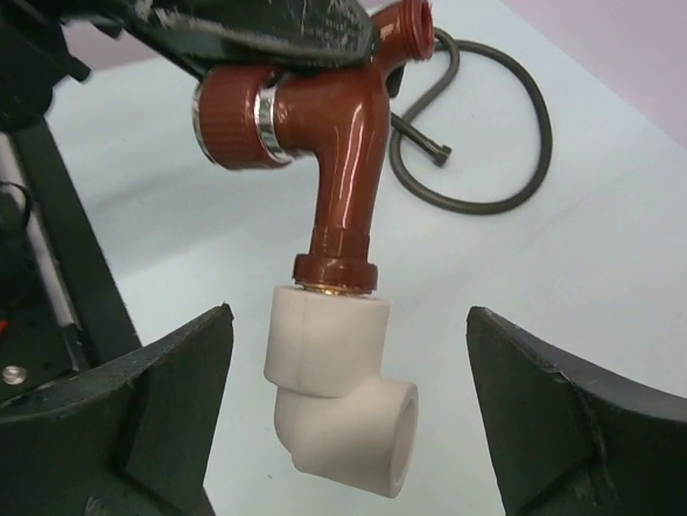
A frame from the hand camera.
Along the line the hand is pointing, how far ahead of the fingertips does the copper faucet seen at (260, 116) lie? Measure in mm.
That'd be 50 mm.

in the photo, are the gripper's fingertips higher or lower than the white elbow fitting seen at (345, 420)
In the photo, the gripper's fingertips appear higher than the white elbow fitting seen at (345, 420).

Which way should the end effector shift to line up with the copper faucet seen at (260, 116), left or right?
Hmm, left.

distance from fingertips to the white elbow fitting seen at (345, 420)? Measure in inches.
1.4 in from the fingertips.

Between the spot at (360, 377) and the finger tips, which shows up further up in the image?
In the image, the finger tips appear further up.

